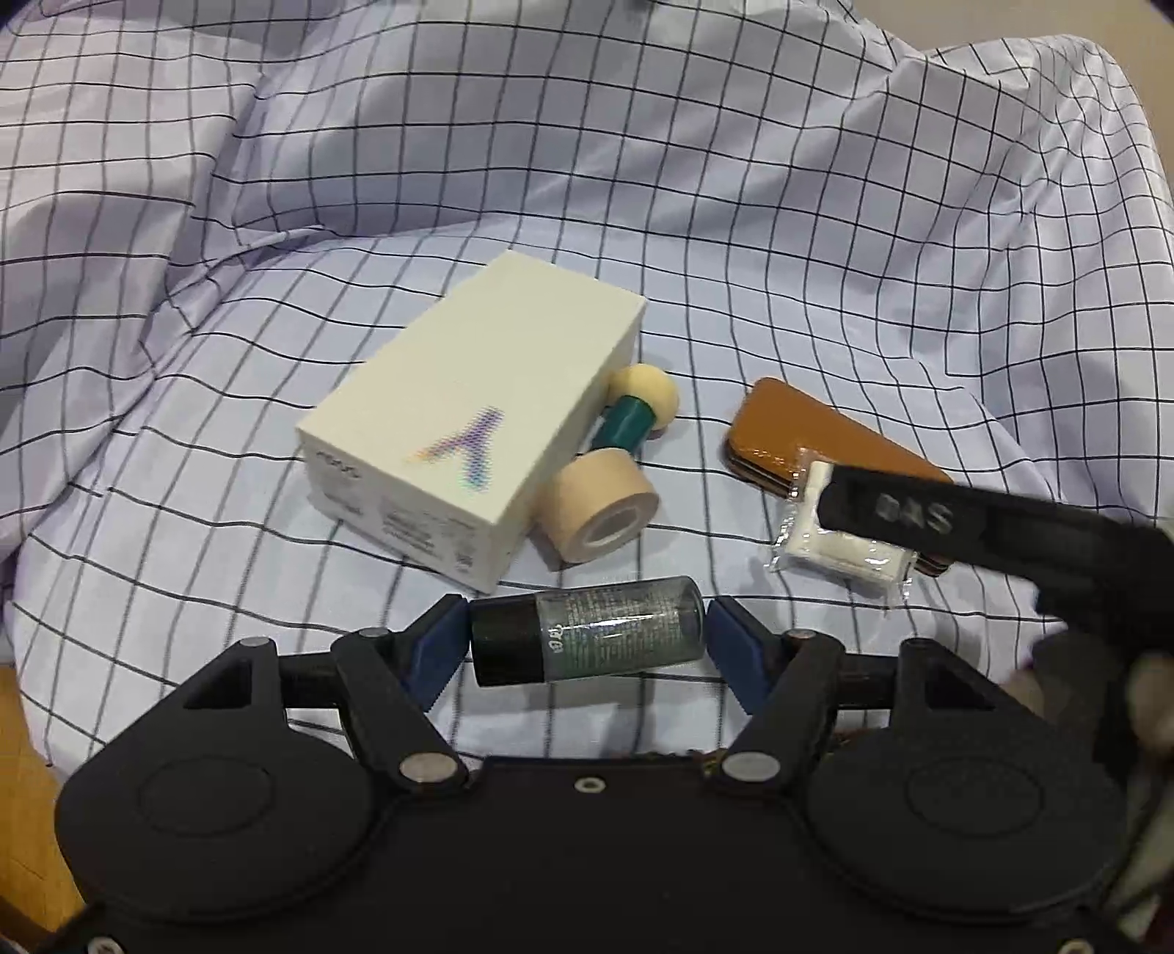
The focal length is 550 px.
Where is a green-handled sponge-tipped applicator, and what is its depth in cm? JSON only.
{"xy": [635, 412], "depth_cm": 27.6}
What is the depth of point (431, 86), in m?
0.30
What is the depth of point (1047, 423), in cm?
32.0
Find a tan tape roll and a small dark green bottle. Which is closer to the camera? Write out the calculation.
Tan tape roll: at (599, 507), depth ~ 21.1 cm
Small dark green bottle: at (588, 639), depth ~ 14.0 cm
Depths: 14.0 < 21.1
Closer to the camera: small dark green bottle
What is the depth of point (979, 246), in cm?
35.8
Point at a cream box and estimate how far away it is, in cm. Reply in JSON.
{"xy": [470, 419], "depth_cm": 21.0}
